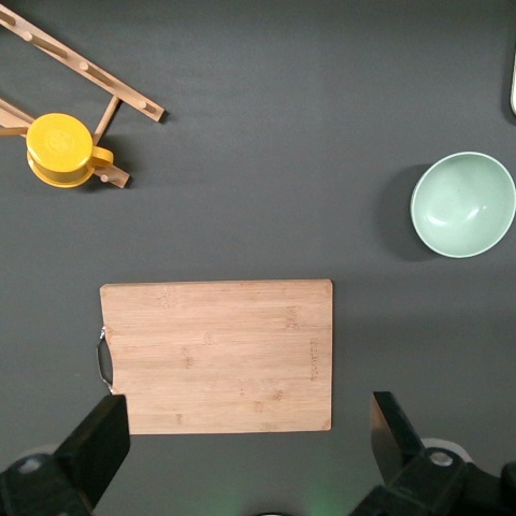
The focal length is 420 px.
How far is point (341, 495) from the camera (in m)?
0.681
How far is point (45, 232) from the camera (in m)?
0.584
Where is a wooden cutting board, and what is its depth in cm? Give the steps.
Location: (215, 357)
Endpoints: (112, 360), (332, 354)
Apparent span = sqrt((332 - 112)^2 + (360 - 354)^2) = 220 px
Actual span: about 32.4 cm
Depth = focal length * actual span / apparent span = 420 * 32.4 / 220 = 61.9 cm
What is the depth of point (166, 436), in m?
0.655
